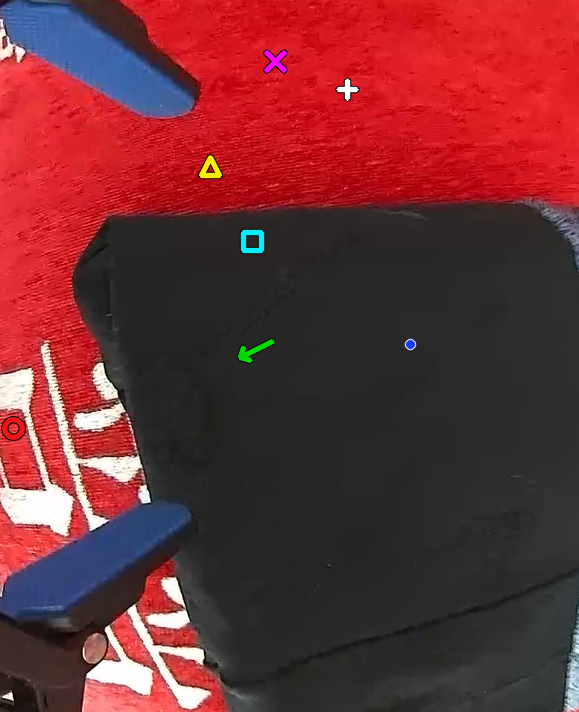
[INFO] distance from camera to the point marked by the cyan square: 144 millimetres
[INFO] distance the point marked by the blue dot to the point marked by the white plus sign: 150 millimetres
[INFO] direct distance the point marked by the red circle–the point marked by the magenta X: 236 millimetres
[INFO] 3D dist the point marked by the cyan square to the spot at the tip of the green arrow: 37 millimetres
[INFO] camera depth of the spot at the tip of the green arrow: 142 millimetres
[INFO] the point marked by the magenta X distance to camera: 208 millimetres
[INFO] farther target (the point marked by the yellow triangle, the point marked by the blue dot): The point marked by the yellow triangle
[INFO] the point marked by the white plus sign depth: 210 millimetres
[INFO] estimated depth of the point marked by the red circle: 212 millimetres
